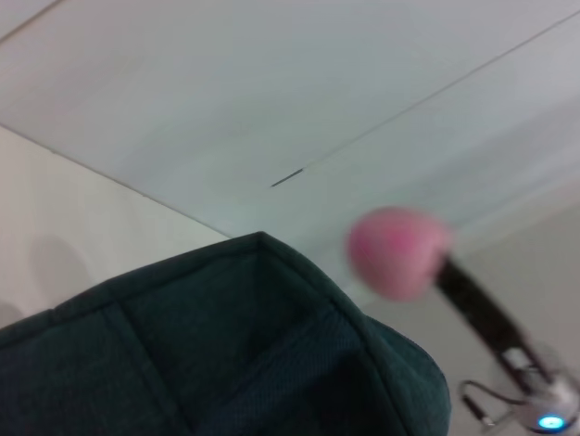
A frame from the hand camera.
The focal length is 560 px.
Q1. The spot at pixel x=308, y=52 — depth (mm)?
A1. 475 millimetres

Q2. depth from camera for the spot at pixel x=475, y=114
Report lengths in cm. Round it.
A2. 71 centimetres

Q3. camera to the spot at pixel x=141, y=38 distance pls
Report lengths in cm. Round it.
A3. 39 centimetres

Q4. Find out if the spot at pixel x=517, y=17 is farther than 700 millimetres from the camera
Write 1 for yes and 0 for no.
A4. 0

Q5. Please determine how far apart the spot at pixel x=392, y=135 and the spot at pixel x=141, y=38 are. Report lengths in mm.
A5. 362 millimetres

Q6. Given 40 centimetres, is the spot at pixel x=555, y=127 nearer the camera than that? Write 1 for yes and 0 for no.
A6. 0

